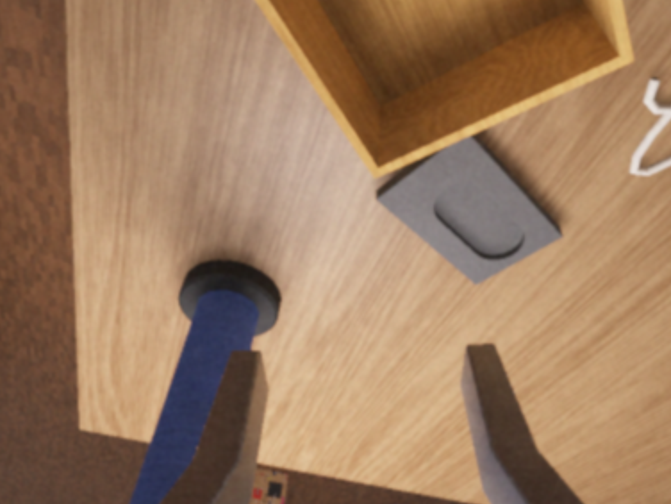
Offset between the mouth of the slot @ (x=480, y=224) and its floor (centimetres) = 0.7
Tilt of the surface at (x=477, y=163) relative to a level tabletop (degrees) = 0
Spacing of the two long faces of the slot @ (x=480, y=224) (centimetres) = 4.1
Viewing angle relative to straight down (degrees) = 44
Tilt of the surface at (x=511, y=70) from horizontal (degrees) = 90
